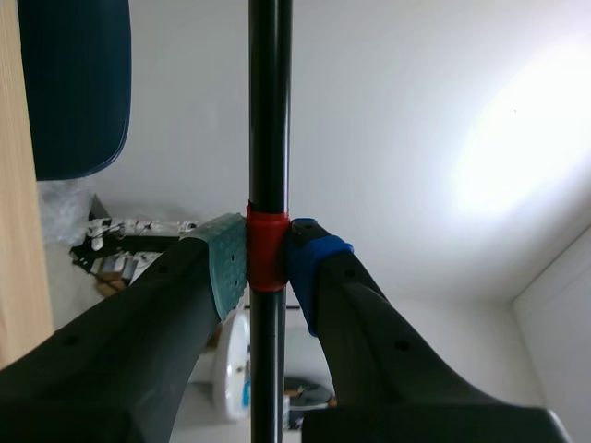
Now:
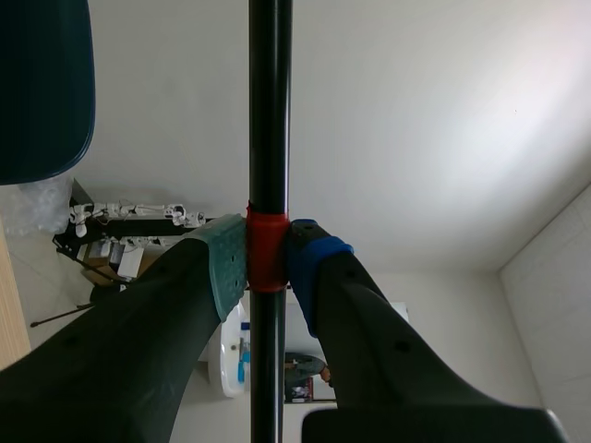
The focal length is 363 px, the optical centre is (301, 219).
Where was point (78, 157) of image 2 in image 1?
[111, 159]
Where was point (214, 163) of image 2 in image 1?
[230, 183]
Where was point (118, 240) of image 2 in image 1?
[132, 255]
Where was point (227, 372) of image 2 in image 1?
[232, 394]
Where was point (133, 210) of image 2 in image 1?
[148, 226]
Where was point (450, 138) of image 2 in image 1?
[460, 164]
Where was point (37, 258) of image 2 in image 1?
[53, 269]
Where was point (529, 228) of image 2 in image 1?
[542, 257]
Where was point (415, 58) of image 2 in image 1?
[426, 86]
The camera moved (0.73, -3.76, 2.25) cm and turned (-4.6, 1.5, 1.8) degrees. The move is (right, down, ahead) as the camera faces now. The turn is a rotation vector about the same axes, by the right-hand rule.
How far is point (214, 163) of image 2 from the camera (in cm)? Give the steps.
Match in image 1: (230, 183)
Lens distortion: small
Corrected for the turn = (230, 183) rotated by (4.6, -1.5, -1.8) degrees = (218, 155)
Parallax in y = 155 - 163 = -8 px, too small to triangulate
Estimated depth ≈ 151.7 cm
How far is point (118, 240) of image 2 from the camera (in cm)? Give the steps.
Match in image 1: (132, 255)
Lens distortion: small
Corrected for the turn = (132, 255) rotated by (4.6, -1.5, -1.8) degrees = (122, 231)
Parallax in y = 231 - 240 = -9 px, too small to triangulate
Estimated depth ≈ 176.3 cm
